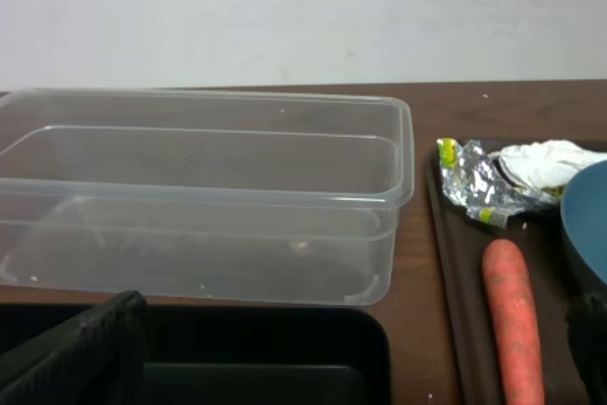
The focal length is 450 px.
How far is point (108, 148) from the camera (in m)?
0.383
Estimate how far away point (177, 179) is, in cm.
39.3
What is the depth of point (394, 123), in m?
0.335
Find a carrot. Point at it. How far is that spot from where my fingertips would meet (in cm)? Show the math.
Where the fingertips would meet: pixel (358, 316), depth ≈ 9.5 cm
Carrot: pixel (503, 266), depth ≈ 29.1 cm
Ahead = object depth - fingertip depth = 29.1 - 9.5 = 19.6 cm
Right of the fingertips ≈ 9.3 cm
Down from the fingertips ≈ 3.6 cm
Distance = √(ahead² + right² + down²) = √(19.6² + 9.3² + 3.6²) = 22.0 cm
